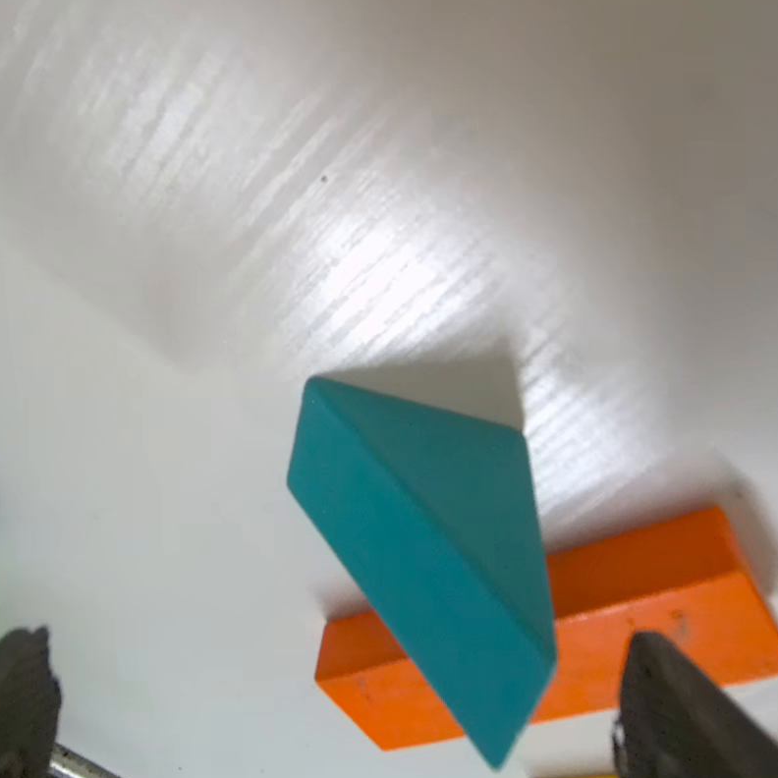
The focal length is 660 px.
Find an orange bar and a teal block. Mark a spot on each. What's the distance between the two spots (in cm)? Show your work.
Orange bar: at (667, 580), depth ≈ 11.4 cm
Teal block: at (412, 481), depth ≈ 10.4 cm
Difference in the image plane ≈ 4.9 cm
Depth difference = 11.4 − 10.4 = 1.0 cm
Distance = √(difference in the image plane² + depth difference²) = √(4.9² + 1.0²) = 5.0 cm
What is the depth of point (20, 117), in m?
0.103
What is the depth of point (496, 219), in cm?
9.9
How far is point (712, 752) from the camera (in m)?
0.072
